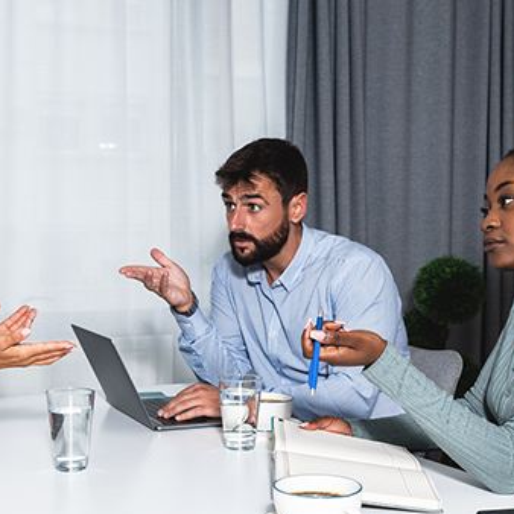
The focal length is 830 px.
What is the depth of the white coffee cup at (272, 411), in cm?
156.8
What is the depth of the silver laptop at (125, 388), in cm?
171.9
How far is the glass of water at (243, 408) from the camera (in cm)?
148.5
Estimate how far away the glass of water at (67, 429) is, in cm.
137.8
